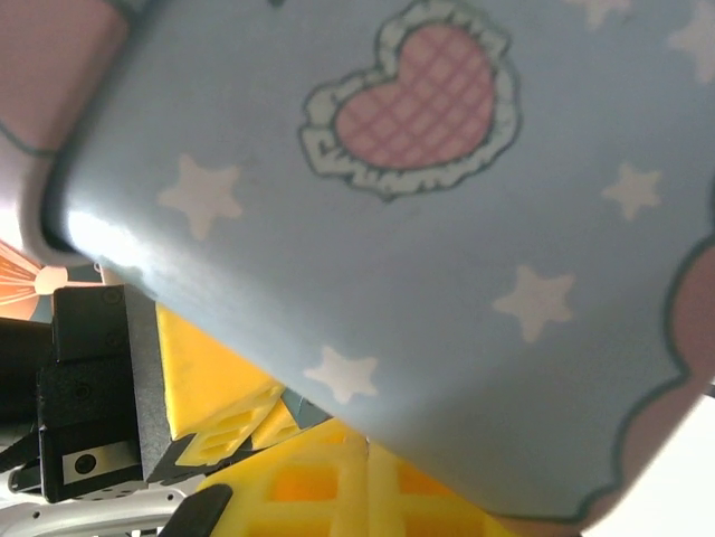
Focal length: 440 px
**Question:** How far is the surface at x=134, y=505 from me, looking through this camera?
**Answer:** Approximately 0.41 m

**Question:** Next: the surface at x=215, y=477 or the surface at x=60, y=338, which is closer to the camera?
**Answer:** The surface at x=215, y=477

**Question:** What's the camera's distance to the surface at x=714, y=418?
**Answer:** Approximately 0.13 m

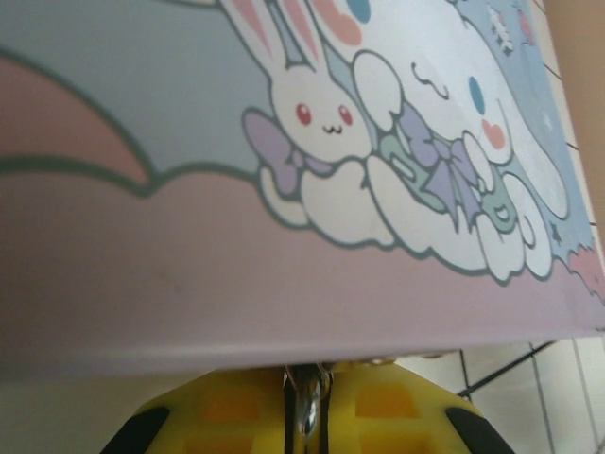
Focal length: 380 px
**Question:** How far is the surface at x=62, y=388 from me, looking through this camera?
**Answer:** Approximately 0.09 m

**Question:** Next: the surface at x=572, y=386 or the surface at x=313, y=415, which is closer to the camera?
**Answer:** The surface at x=313, y=415

**Question:** What's the camera's distance to the surface at x=56, y=421?
**Answer:** Approximately 0.08 m

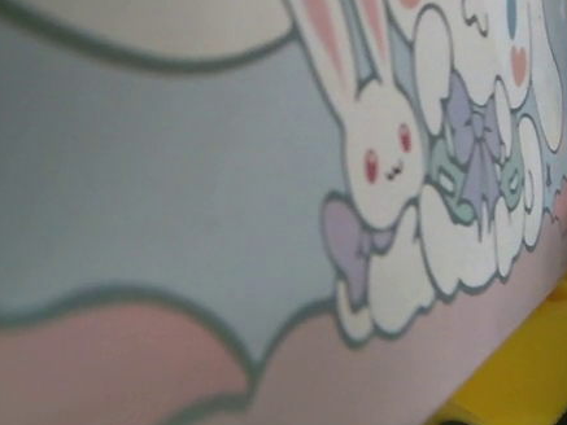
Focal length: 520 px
**Question:** How far is the surface at x=430, y=327 from me, looking through this camera?
**Answer:** Approximately 0.07 m

**Question:** Next: the surface at x=544, y=277 or the surface at x=421, y=356, which is closer to the camera?
**Answer:** The surface at x=421, y=356

**Question:** What's the camera's distance to the surface at x=430, y=333?
**Answer:** Approximately 0.07 m

